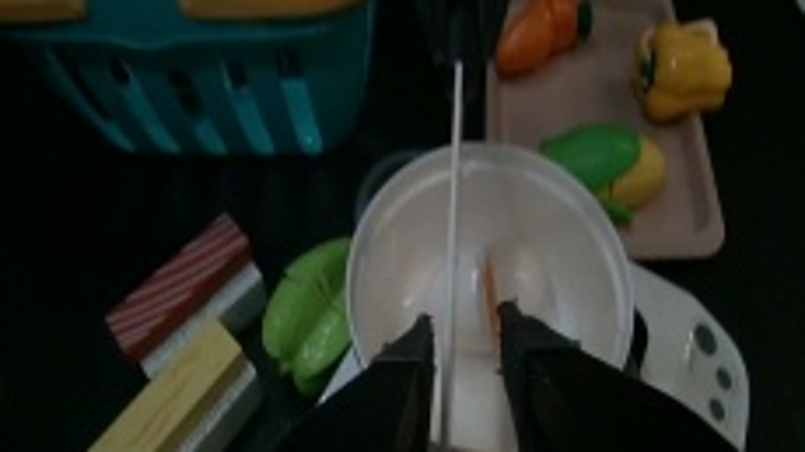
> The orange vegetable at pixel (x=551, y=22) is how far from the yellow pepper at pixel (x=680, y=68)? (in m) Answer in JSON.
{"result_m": 0.092}
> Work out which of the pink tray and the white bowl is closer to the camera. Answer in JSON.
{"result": "white bowl"}
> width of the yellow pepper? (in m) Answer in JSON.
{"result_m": 0.058}
